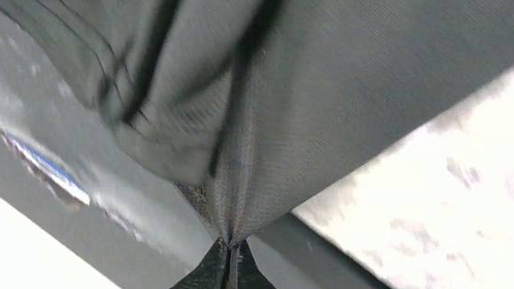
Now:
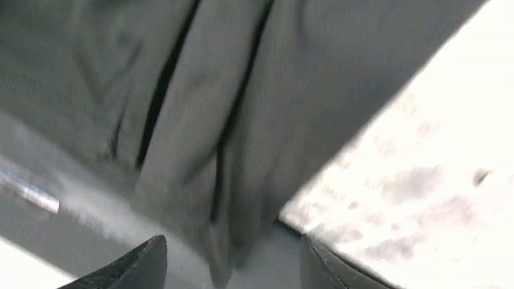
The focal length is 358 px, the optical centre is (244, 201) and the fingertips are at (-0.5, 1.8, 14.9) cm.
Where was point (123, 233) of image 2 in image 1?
[156, 240]
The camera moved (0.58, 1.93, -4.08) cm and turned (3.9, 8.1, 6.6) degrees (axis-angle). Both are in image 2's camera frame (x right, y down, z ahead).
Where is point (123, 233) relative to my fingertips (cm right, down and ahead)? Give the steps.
Match in image 1: (156, 240)
Lens distortion: small
Corrected for the turn = (156, 240) rotated by (-3.9, -8.1, -6.6) degrees = (106, 281)
Shift in y = 281 - 233 = 48 px
Pixels from centre = 281 - 201 = 80 px
Depth = (focal length * move down - pixels from centre * move ahead) / shift = (358 * 1.93 - 80 * (-4.08)) / 48 = (690.94 - (-326.4)) / 48 = 1017.34 / 48 = 21.2 cm
Right of the camera = (x - centre x) * depth / focal length = (123 - 244) * 21.2 / 358 = -7.2 cm
Down from the camera = (y - centre y) * depth / focal length = (233 - 201) * 21.2 / 358 = 1.9 cm
Offset = (right, down, depth) - fingertips = (-7.2, 1.9, 21.2) - (-0.5, 1.8, 14.9) = (-6.7, 0.1, 6.3) cm
Would the fingertips close on that exact spot? no
